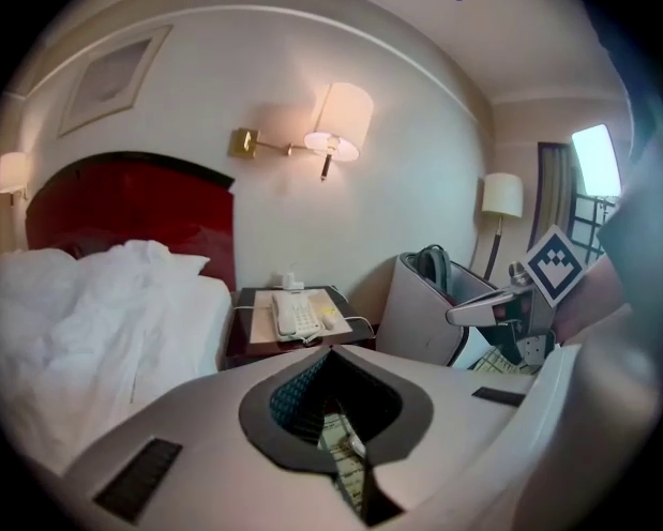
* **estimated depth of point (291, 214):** 76 centimeters
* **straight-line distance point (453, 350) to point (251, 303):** 89 centimeters
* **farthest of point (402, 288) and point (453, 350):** Point (402, 288)
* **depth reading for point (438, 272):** 89 centimeters
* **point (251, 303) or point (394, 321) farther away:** Point (394, 321)
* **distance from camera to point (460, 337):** 52 centimeters
